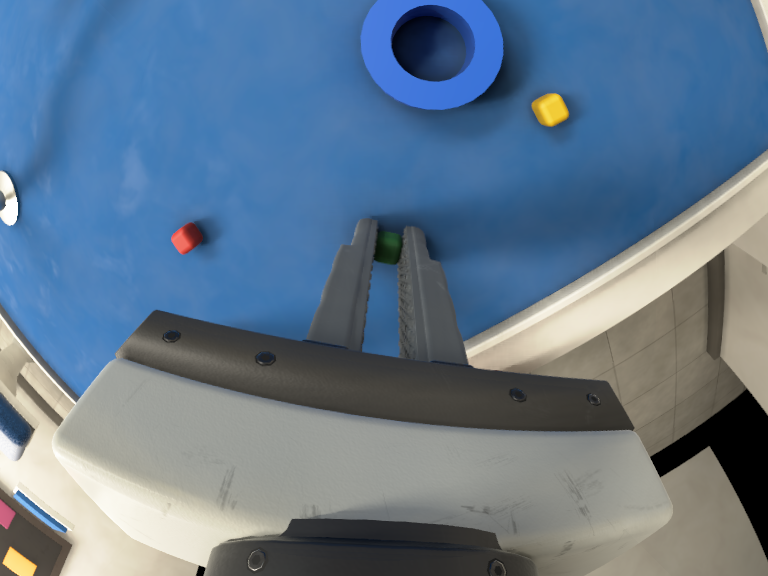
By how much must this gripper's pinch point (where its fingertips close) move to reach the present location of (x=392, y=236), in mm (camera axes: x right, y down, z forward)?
(2, -1, -12)

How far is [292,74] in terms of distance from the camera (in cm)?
15.9

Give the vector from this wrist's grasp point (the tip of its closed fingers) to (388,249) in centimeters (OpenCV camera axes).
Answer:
(0.0, 0.7, -1.5)

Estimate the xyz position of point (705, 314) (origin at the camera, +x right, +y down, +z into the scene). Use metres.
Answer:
(1.707, 0.141, 1.280)

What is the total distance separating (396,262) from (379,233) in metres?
0.019

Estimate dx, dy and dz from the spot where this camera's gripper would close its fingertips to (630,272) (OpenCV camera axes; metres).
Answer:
(0.190, 0.016, 0.018)

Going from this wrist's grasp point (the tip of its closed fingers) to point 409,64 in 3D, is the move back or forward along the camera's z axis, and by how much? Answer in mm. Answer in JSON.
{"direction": "back", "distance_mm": 50}

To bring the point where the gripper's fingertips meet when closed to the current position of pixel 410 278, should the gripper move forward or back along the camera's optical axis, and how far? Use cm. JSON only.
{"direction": "back", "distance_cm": 6.3}

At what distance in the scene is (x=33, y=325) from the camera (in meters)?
0.261

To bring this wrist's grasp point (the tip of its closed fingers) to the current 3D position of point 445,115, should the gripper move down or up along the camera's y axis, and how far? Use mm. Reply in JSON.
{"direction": "up", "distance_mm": 65}

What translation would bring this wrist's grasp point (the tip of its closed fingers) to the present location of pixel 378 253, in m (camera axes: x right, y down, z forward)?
(-0.006, 0.009, -0.014)

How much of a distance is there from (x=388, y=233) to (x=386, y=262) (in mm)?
17

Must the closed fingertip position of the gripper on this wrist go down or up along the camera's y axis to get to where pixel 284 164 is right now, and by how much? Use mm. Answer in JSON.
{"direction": "up", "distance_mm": 43}

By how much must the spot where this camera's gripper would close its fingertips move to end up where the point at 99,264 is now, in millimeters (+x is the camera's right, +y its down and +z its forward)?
(-238, 9, 13)

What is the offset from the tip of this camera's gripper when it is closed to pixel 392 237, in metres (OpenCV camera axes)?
(0.002, 0.000, -0.014)

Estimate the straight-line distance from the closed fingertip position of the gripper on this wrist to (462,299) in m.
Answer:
0.064

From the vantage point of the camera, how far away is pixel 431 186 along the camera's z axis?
0.622 ft

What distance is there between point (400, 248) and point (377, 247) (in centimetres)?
1.3

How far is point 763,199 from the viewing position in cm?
17.8

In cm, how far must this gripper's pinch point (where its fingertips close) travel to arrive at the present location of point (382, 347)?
8.2
